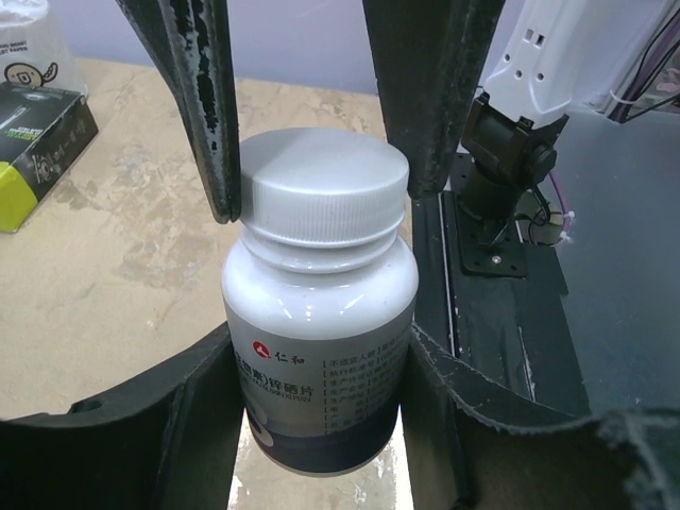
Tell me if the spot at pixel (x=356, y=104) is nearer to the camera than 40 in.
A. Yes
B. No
A.
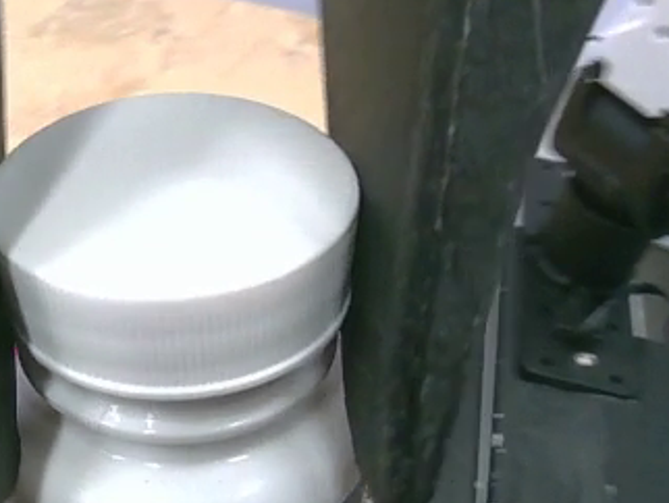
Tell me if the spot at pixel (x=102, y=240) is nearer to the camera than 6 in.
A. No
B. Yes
B.
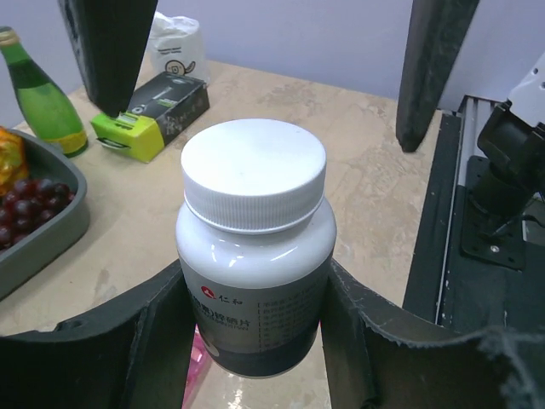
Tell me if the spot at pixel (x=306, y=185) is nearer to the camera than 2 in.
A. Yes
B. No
B.
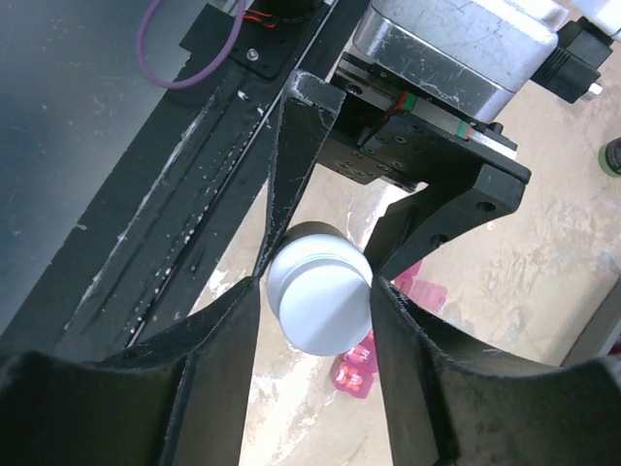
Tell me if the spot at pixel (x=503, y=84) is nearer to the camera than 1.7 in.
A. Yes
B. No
B.
